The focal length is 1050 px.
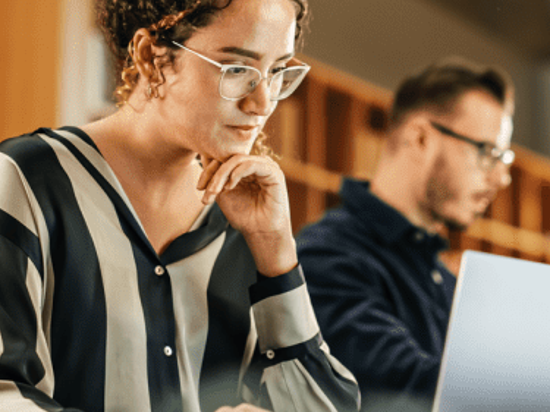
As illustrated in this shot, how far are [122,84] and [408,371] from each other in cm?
69

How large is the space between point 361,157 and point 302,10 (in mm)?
2595

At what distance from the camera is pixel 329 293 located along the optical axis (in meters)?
1.78

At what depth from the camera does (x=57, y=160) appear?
1.15 m

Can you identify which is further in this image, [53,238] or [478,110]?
[478,110]

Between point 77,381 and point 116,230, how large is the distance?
0.17 meters

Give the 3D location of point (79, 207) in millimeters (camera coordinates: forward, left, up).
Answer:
(1145, 213, -2)

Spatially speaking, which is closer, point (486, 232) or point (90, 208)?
point (90, 208)

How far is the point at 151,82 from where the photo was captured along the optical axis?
1.22 m

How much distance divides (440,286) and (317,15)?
791 mm

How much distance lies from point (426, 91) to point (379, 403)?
834mm

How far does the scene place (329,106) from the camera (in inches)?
155

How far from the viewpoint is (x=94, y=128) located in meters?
1.23

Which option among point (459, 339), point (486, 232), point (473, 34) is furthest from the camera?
point (473, 34)

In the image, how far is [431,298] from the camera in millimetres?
2036

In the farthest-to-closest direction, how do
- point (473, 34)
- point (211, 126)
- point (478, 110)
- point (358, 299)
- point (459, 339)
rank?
point (473, 34), point (478, 110), point (358, 299), point (211, 126), point (459, 339)

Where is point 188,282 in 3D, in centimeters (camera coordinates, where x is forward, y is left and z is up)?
(122, 10, -9)

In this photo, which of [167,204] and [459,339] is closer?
[459,339]

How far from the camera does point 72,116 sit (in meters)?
2.68

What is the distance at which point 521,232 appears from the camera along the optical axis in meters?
5.13

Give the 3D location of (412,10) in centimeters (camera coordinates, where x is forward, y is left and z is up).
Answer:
(492, -64, 91)

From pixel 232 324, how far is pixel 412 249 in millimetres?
867

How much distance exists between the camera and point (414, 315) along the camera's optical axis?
6.48ft
